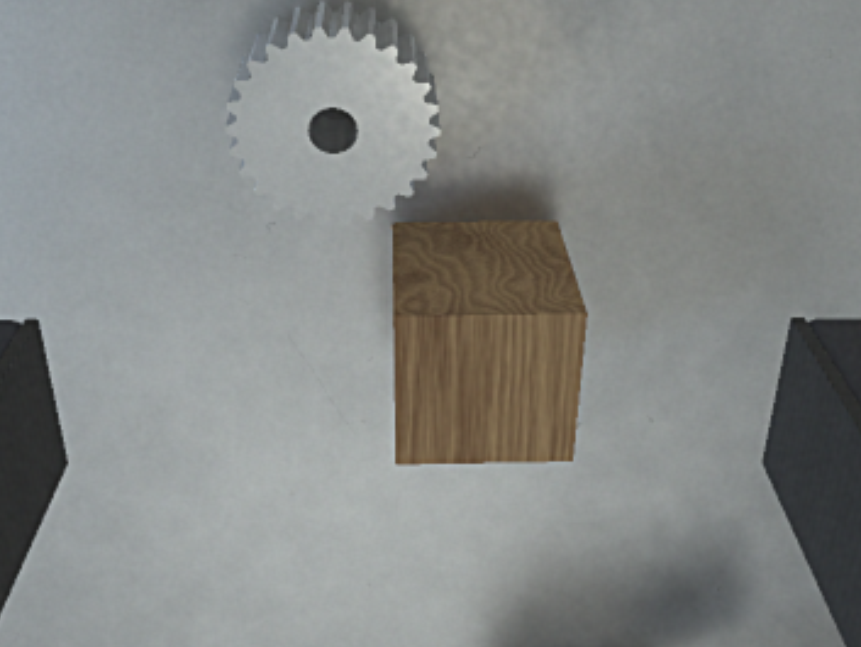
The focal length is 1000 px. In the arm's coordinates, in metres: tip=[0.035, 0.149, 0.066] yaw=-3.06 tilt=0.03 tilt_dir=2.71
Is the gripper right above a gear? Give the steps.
Gear: at (332, 147)
Where the gripper would land: (402, 144)
Offset right in the picture: about -0.014 m
Offset up in the picture: about -0.002 m
Picture right, in the arm's axes = (cos(yaw), sin(yaw)) = (cos(-3.06), sin(-3.06)) = (-0.997, -0.082)
Picture up, in the arm's axes = (-sin(yaw), cos(yaw)) = (0.082, -0.997)
Move = offset right * picture right + offset up * picture up = -0.014 * (-0.997, -0.082) + (-0.002) * (0.082, -0.997) = (0.014, 0.003) m
Target = tip + move = (0.035, 0.149) + (0.014, 0.003) = (0.049, 0.152) m
Distance to move = sqrt(0.014^2 + 0.003^2) = 0.014 m
Lined up (within 0.02 m)? 0.014 < 0.02, so yes
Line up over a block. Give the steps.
Block: at (486, 343)
Where the gripper would land: (402, 144)
Offset right in the picture: about 0.016 m
Offset up in the picture: about -0.033 m
Picture right, in the arm's axes = (cos(yaw), sin(yaw)) = (cos(-3.06), sin(-3.06)) = (-0.997, -0.082)
Picture up, in the arm's axes = (-sin(yaw), cos(yaw)) = (0.082, -0.997)
Move = offset right * picture right + offset up * picture up = 0.016 * (-0.997, -0.082) + (-0.033) * (0.082, -0.997) = (-0.019, 0.032) m
Target = tip + move = (0.035, 0.149) + (-0.019, 0.032) = (0.016, 0.181) m
Distance to move = sqrt((-0.019)^2 + 0.032^2) = 0.037 m
Already lined up (within 0.02 m)? 0.037 >= 0.02, so no
